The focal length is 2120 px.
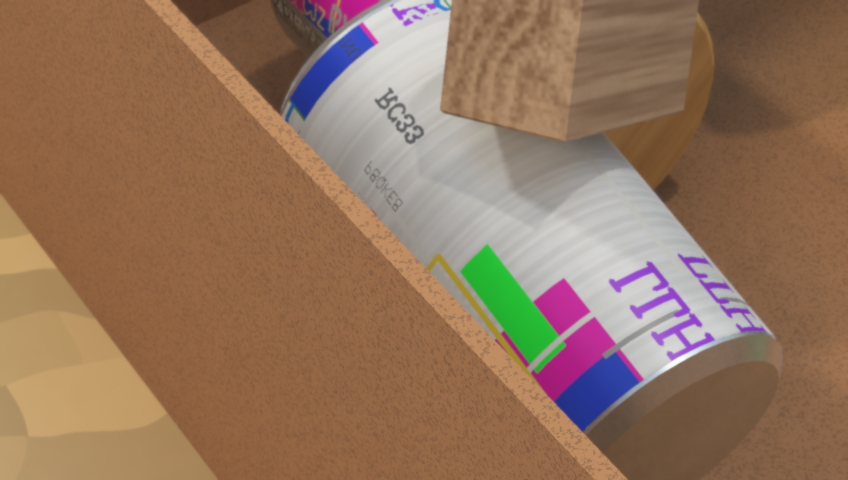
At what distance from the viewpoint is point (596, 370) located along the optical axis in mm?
444

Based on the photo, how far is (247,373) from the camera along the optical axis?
1.560 feet

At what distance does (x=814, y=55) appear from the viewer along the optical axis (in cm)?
64.7

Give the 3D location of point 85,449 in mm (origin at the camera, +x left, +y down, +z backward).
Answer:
(90, 55, -560)

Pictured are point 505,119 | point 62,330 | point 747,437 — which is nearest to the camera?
point 505,119

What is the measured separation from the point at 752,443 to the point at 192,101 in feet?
0.637

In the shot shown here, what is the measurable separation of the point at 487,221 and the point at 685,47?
2.50 inches

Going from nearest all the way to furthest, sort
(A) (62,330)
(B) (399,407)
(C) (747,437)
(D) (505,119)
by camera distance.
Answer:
(B) (399,407), (D) (505,119), (C) (747,437), (A) (62,330)

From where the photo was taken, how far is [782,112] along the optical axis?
63.0 cm

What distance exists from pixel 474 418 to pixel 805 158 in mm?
282

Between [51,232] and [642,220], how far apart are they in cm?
20.0

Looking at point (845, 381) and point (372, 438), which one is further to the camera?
point (845, 381)

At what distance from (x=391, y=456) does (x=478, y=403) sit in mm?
60

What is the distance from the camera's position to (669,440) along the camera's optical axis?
46.2 cm

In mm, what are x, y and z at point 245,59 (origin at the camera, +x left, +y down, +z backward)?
(56, -57, -667)

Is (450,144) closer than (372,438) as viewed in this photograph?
No

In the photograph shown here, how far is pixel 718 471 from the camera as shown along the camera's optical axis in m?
0.535

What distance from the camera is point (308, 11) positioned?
60.0cm

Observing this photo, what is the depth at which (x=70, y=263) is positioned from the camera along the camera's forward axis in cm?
59.1

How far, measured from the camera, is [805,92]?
2.085ft

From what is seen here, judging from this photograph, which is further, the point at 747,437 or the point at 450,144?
the point at 747,437

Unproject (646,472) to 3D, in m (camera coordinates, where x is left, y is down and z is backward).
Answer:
(-0.049, 0.051, -0.469)
